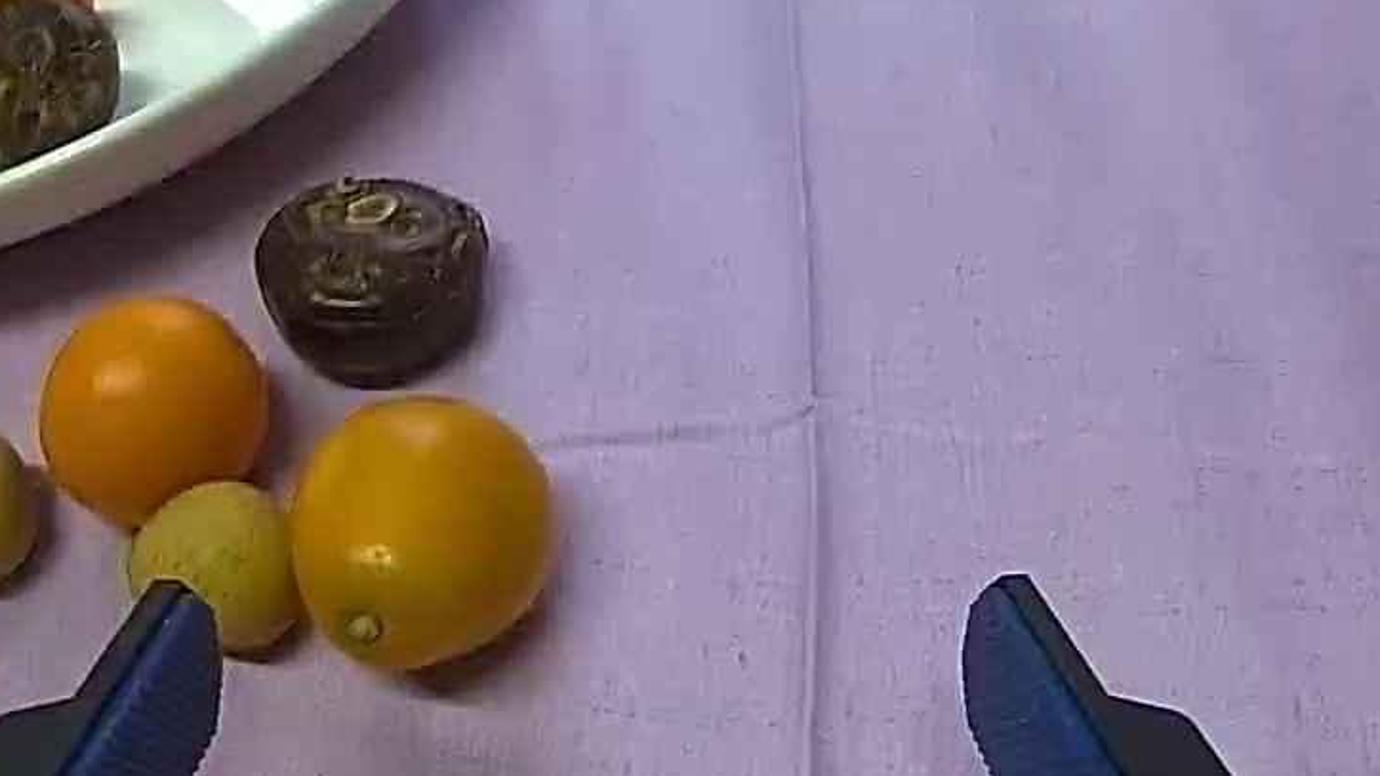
Is it true that the yellow fruit at pixel column 218, row 559 is anywhere but the right half of the image? Answer: Yes.
If the yellow fruit at pixel column 218, row 559 were pushed to the right in the image, would it end up nearer the photo's centre? Answer: Yes.
